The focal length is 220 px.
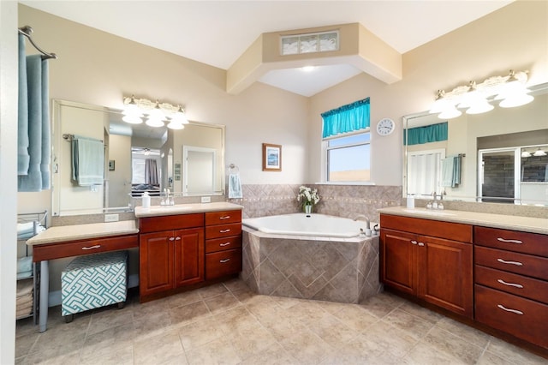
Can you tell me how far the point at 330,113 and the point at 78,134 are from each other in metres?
3.33

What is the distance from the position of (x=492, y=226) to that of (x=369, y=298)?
1.24 m

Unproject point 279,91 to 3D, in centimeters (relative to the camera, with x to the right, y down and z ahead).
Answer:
(9, -154, 364)

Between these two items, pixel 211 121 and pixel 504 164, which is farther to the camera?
pixel 211 121

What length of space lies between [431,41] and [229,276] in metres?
3.60

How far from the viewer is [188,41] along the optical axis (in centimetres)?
246

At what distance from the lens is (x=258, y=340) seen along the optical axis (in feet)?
5.38

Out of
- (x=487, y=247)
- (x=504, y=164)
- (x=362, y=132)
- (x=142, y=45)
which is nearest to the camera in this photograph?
(x=487, y=247)

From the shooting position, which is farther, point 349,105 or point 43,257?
point 349,105

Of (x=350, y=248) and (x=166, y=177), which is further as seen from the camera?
(x=166, y=177)

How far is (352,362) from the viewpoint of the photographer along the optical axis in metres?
1.44

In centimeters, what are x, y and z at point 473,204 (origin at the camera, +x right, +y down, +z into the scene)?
(203, 22, 219)

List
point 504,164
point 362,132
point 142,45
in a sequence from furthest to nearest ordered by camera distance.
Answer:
point 362,132, point 142,45, point 504,164

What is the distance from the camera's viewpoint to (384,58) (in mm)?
2447

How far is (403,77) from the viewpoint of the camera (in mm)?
2680

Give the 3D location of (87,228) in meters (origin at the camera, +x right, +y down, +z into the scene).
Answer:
(-1.79, 0.44, 2.07)

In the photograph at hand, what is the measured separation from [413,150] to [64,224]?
3.91 m

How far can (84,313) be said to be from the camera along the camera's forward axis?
1971 millimetres

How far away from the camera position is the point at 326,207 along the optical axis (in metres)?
3.60

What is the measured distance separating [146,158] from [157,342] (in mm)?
1884

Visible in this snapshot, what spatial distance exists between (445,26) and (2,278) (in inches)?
141

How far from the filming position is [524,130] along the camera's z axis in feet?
6.37

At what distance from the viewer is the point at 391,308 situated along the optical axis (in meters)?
2.06
